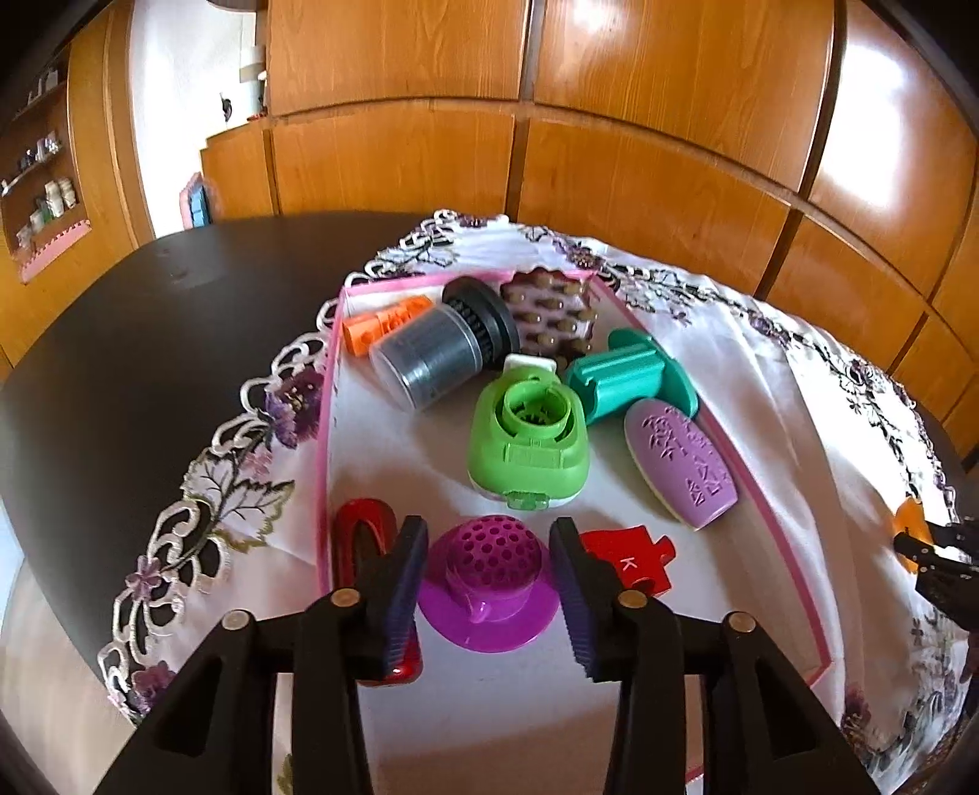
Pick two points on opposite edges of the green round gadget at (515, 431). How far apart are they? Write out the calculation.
Physical span ~ 4.8 cm
Opposite edges: (471, 425), (588, 442)
Span in the image = sqrt((588 - 471)**2 + (442 - 425)**2) = 118 px
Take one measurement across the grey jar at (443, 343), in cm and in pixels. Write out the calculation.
Physical span ~ 4.2 cm
Opposite edges: (423, 312), (468, 381)
Span in the image = sqrt((468 - 423)**2 + (381 - 312)**2) = 82 px
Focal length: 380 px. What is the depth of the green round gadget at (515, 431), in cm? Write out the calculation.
Distance = focal length * physical span / span in the image = 380 * 4.8 / 118 = 15.5 cm
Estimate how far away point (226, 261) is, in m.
0.346
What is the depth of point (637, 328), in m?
0.222
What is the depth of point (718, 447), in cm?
16.6
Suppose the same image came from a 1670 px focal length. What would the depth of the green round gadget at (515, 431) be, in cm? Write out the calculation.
Distance = focal length * physical span / span in the image = 1670 * 4.8 / 118 = 67.9 cm
